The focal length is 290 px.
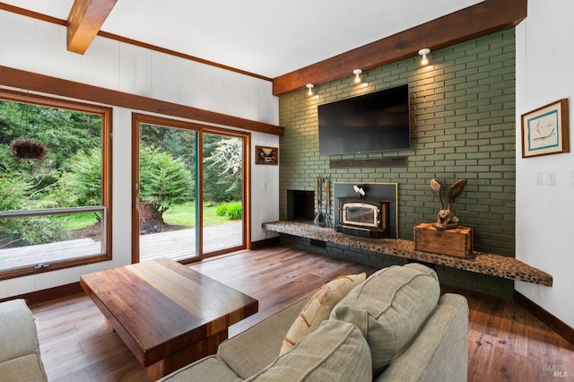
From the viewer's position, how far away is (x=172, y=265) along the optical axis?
2.57 m

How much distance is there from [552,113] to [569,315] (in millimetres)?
1553

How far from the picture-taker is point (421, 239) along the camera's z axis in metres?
3.08

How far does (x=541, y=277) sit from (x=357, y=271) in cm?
188

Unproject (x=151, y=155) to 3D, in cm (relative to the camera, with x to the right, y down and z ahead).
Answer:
(-179, -47, 379)

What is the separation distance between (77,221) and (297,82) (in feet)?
11.7

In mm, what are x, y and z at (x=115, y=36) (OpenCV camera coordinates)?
(-2024, -1823, 3393)

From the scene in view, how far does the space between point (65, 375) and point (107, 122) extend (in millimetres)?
2607

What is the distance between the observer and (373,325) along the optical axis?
2.81 feet

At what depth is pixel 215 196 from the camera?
448cm

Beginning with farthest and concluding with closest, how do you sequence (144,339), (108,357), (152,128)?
(152,128) > (108,357) > (144,339)

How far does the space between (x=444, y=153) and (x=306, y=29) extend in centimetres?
217

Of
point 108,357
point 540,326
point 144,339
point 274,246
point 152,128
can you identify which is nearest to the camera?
point 144,339

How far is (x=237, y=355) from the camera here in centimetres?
128

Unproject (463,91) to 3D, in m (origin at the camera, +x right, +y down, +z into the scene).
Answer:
(1.95, -1.10, 3.19)

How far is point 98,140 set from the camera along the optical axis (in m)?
3.36

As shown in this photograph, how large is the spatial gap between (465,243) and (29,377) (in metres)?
3.24

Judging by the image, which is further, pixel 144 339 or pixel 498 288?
pixel 498 288

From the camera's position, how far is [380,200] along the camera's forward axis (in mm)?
3867

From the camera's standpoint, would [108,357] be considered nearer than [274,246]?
Yes

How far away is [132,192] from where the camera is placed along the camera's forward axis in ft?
11.7

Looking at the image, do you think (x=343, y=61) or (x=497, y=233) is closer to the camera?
(x=497, y=233)

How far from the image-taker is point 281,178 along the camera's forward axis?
5.28 metres
